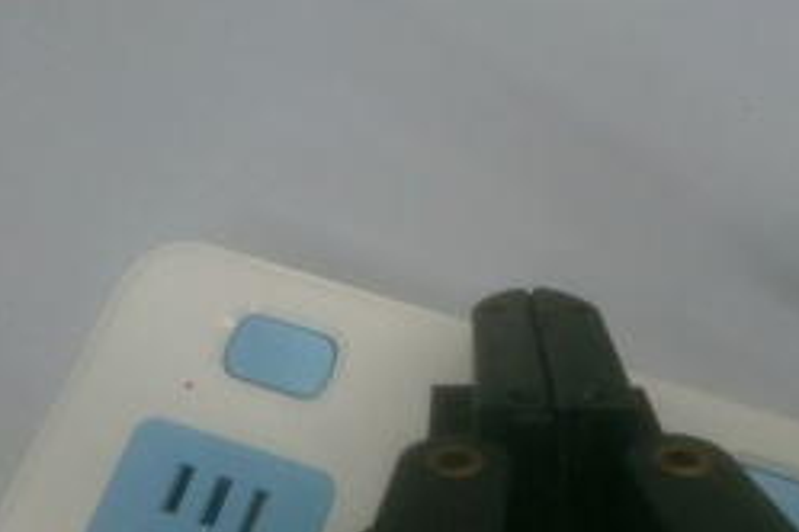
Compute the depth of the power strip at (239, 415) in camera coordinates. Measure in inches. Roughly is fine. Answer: 4 inches
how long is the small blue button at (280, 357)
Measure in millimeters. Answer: 17 millimeters
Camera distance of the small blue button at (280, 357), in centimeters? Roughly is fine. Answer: 12 centimeters
